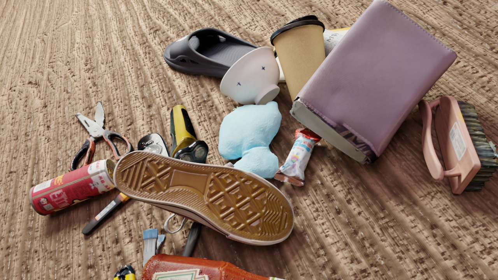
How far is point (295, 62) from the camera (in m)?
0.550
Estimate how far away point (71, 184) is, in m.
0.570
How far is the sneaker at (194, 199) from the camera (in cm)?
48.5
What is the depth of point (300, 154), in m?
0.527
